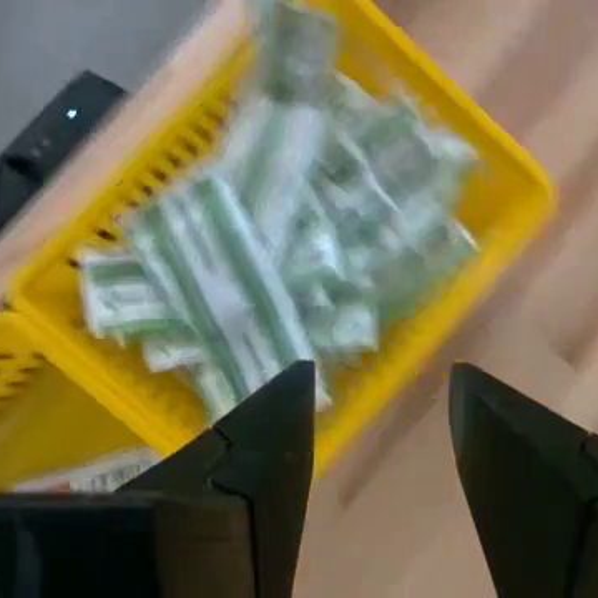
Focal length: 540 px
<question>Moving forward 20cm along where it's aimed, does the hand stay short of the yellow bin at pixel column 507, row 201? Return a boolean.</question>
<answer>false</answer>
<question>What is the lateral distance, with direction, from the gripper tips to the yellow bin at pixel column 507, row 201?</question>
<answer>right by 5cm</answer>
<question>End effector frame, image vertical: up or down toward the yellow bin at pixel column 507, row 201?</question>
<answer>up</answer>
